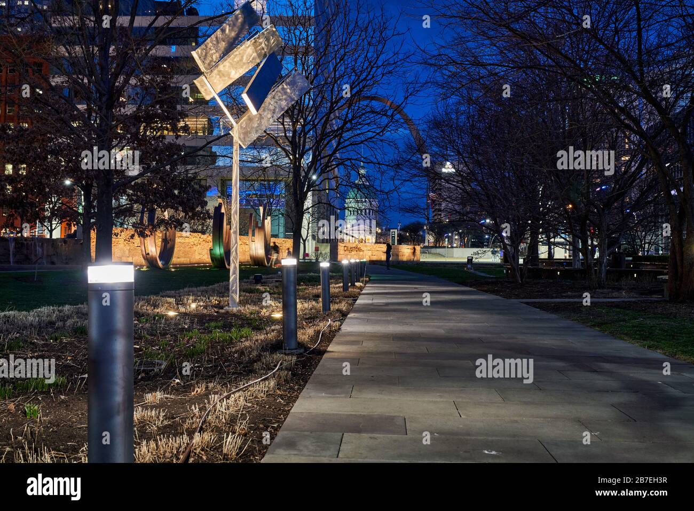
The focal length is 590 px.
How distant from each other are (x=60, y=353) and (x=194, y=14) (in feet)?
53.2

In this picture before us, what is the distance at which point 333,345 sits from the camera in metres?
8.00

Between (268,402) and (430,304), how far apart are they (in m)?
9.73

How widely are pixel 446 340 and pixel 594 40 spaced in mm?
7636

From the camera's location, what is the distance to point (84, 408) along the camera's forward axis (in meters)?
4.68

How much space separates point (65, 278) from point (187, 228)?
27.4 metres

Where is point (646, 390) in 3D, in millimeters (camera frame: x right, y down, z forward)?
(2825, 1270, 5555)

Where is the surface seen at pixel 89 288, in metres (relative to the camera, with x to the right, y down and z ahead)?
(-1.23, 0.16, 2.81)

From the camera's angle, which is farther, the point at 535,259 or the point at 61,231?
the point at 61,231

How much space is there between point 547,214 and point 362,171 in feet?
22.2

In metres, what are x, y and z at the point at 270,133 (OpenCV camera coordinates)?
(-2.71, -4.36, 20.98)

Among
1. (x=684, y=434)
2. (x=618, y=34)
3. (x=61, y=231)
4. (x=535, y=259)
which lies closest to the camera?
(x=684, y=434)

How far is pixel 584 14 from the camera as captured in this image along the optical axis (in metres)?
10.7

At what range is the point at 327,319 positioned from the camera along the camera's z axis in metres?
10.8

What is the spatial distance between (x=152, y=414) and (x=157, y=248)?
25621 millimetres

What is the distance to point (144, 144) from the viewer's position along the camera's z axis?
19938 millimetres

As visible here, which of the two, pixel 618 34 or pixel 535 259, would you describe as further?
pixel 535 259

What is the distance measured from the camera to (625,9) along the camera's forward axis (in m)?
10.7

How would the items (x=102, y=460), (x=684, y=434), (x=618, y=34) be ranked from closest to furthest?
1. (x=102, y=460)
2. (x=684, y=434)
3. (x=618, y=34)

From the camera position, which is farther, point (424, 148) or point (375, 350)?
point (424, 148)

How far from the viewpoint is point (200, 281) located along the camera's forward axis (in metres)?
20.5

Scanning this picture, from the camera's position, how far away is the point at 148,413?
434 centimetres

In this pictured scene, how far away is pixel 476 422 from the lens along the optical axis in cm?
437
